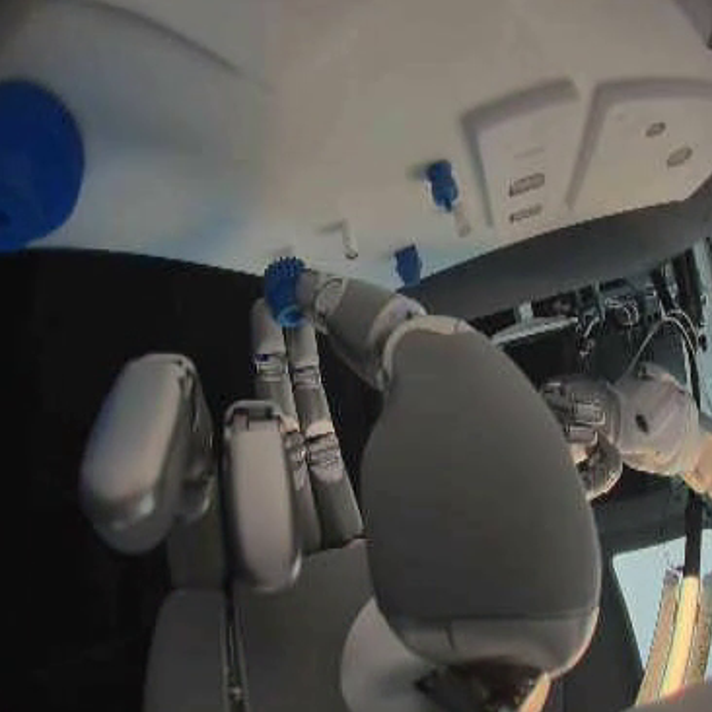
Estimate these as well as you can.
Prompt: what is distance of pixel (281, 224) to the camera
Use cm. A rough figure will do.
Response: 14

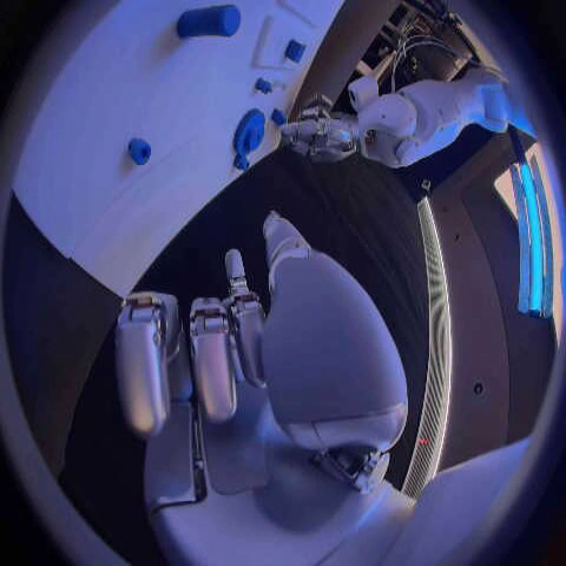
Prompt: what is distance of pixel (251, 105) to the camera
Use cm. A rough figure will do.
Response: 16

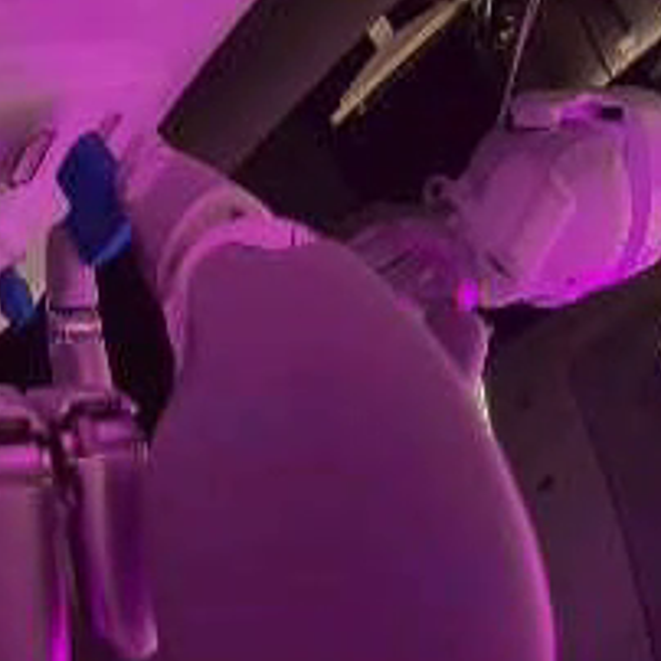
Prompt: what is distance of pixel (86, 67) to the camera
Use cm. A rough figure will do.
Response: 11

